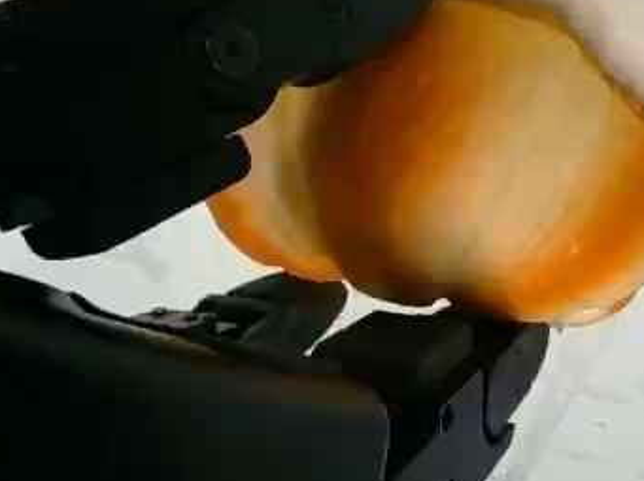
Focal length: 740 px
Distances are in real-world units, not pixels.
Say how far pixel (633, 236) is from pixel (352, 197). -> 6.0 cm
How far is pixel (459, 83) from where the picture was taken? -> 11.7 cm
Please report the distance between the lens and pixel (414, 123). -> 11.4 cm
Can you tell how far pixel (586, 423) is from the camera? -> 29.7 cm
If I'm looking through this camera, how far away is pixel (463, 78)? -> 11.7 cm
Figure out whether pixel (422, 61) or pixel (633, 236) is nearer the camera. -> Pixel (422, 61)
